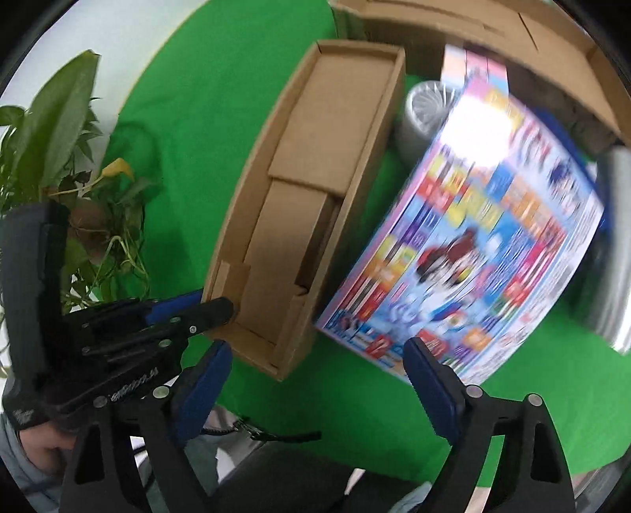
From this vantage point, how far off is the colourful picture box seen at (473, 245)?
10cm
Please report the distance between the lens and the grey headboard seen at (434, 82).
I can't find the grey headboard in this picture.
